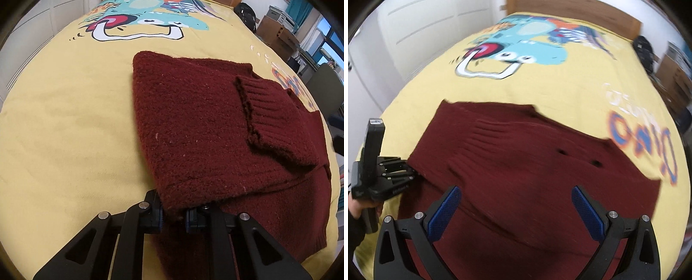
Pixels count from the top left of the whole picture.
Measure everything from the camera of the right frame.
sensor-to-spot at column 534, row 63 distance (millimeters) = 382
lens-to-spot at column 418, row 136 distance (millimeters) = 258
closer: the spot at column 445, row 76 or the spot at column 557, row 248 = spot at column 557, row 248
closer: the spot at column 430, row 105 or the spot at column 478, row 250 = spot at column 478, row 250
depth of the spot at column 461, row 180 (millimeters) = 186
